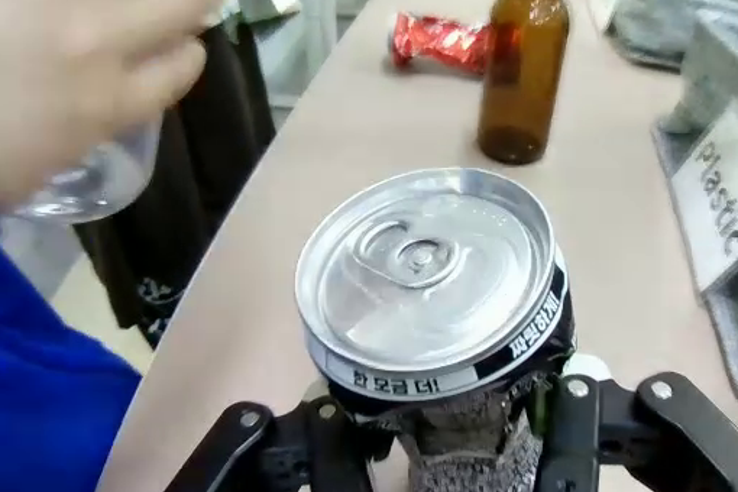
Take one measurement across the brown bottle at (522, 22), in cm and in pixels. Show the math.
Physical span ≈ 4.9 cm
Opposite edges: (491, 19), (568, 28)
Span in pixels = √((568 − 491)² + (28 − 19)²) = 78 px
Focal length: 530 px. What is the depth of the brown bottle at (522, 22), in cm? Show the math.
Distance from the camera = focal length × physical span ÷ span in pixels = 530 × 4.9 ÷ 78 = 33.3 cm
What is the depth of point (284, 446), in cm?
9.8
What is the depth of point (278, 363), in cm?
24.7
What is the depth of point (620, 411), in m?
0.097
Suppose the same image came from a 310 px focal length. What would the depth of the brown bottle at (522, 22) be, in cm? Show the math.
Distance from the camera = focal length × physical span ÷ span in pixels = 310 × 4.9 ÷ 78 = 19.5 cm
